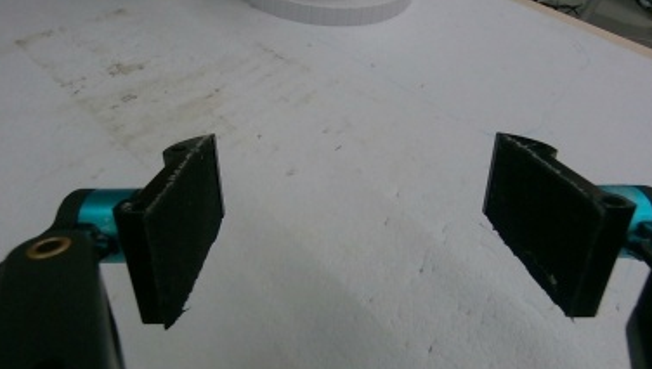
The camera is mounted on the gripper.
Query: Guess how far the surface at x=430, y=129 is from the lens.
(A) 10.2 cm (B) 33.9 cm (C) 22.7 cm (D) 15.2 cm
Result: C
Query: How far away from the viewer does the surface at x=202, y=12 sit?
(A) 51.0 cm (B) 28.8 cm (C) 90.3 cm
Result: B
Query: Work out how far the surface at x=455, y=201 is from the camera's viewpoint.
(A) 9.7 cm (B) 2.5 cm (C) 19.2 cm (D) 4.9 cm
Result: C
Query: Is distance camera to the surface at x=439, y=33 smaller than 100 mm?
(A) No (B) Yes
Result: A
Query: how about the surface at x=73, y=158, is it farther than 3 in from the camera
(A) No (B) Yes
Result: B
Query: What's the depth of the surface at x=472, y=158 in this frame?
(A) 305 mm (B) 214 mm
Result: B
